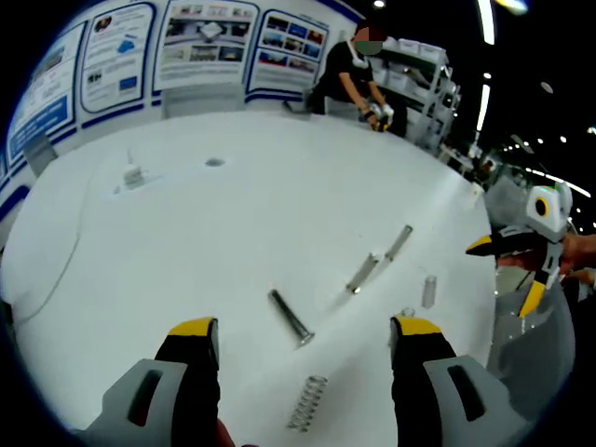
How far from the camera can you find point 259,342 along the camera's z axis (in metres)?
0.147

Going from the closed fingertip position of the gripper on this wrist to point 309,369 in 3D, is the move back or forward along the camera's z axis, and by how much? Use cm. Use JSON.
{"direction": "forward", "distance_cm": 2.1}

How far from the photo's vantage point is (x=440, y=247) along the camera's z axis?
12.39 inches

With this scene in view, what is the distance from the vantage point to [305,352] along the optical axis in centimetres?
14.8

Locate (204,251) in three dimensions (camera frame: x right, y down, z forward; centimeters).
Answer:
(-10.9, 2.7, 20.4)

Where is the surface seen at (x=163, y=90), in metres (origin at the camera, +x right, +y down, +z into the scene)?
(-0.598, -0.596, 0.541)

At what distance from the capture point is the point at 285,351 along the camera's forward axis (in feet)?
0.478

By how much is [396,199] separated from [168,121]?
0.864 m

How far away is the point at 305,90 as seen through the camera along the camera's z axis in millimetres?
2132

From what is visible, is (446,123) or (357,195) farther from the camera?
(446,123)

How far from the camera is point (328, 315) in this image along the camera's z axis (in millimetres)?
181

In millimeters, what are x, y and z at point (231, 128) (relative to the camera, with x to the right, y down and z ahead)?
(-235, -336, 575)

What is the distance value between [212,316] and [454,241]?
0.473 meters

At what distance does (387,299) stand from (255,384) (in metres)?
0.170

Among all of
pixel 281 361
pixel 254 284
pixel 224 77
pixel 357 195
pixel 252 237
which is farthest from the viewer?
pixel 224 77

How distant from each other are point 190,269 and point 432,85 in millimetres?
2402

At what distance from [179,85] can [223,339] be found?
2.065 meters

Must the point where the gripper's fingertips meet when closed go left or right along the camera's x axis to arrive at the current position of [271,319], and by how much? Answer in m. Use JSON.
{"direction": "left", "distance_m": 0.031}

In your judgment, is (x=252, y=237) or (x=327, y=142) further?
(x=327, y=142)

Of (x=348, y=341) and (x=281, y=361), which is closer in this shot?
(x=281, y=361)

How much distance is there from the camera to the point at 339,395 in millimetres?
121

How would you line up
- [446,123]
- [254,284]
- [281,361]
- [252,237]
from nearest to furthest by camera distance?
[281,361] → [254,284] → [252,237] → [446,123]

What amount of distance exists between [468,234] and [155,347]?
2.158 ft

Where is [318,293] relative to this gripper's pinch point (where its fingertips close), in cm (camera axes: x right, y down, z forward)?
(1.5, 1.0, 8.3)

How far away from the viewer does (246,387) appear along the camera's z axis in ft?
0.372

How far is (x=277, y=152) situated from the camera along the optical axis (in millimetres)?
465

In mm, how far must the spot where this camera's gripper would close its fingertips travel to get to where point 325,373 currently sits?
72
